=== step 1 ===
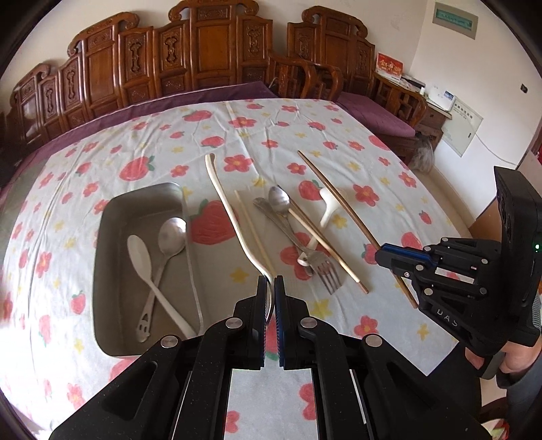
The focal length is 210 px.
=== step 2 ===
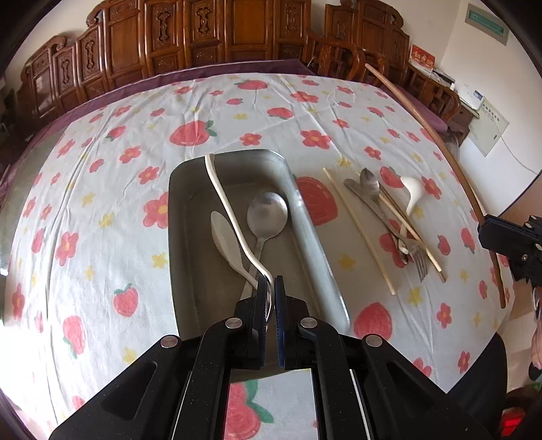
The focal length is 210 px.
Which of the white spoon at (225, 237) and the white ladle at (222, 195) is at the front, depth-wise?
white ladle
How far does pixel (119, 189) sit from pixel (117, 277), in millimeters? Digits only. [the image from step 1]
185
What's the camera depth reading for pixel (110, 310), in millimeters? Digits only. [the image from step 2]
164
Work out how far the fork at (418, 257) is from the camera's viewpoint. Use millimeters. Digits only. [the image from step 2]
212
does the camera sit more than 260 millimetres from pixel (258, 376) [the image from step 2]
no
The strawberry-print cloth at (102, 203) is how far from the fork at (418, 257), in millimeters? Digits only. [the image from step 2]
438
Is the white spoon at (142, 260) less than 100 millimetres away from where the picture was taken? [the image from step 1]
no
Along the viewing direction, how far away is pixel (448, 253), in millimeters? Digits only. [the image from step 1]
136
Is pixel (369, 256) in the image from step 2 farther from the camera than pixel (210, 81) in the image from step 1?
no
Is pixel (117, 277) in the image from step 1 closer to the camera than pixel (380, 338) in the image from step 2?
no
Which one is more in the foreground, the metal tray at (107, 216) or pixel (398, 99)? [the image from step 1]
metal tray at (107, 216)
